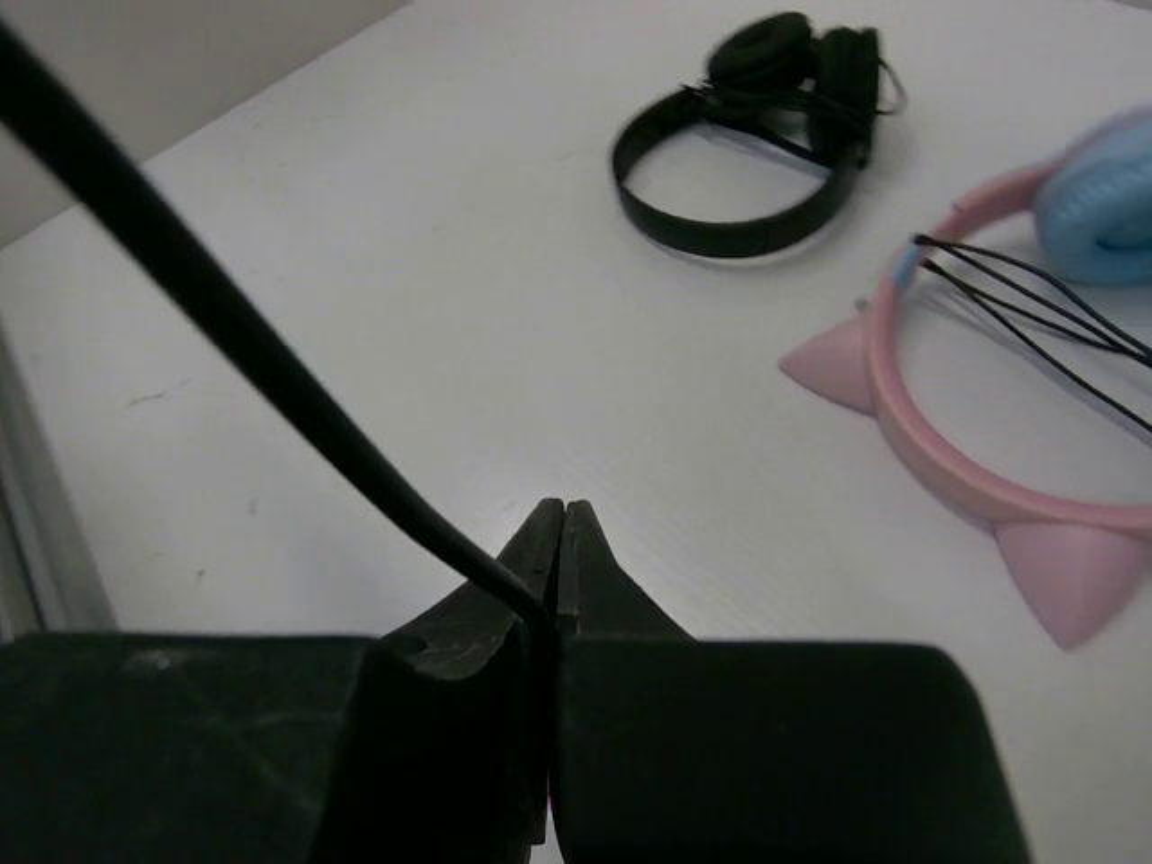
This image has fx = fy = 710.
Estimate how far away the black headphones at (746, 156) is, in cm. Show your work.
Actual size ≈ 15.8 cm
Edges: (651, 237), (879, 44)
Size in the image = √((879 − 651)² + (237 − 44)²) = 299 px
Distance = focal length × actual size / size in the image = 710 × 15.8 / 299 = 37.5 cm
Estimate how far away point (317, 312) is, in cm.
44.2
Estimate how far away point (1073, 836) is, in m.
0.231
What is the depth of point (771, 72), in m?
0.414
